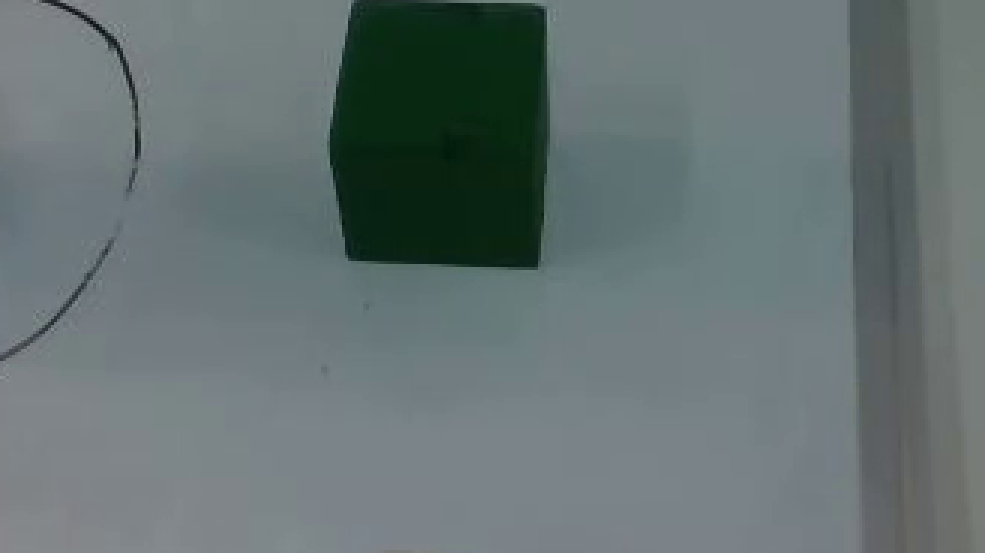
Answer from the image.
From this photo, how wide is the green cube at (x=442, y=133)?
51 mm
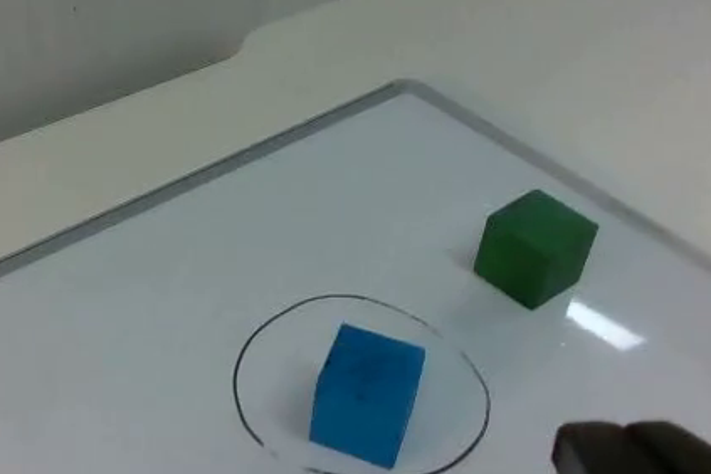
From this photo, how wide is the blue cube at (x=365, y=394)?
51 mm
